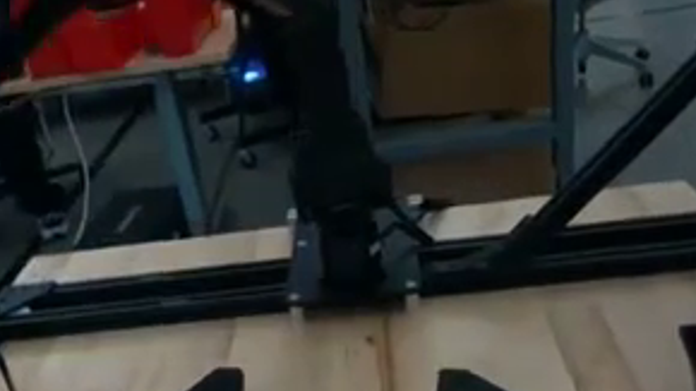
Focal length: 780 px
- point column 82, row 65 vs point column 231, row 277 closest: point column 231, row 277
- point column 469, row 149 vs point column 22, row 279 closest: point column 22, row 279
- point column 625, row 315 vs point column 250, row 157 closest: point column 625, row 315
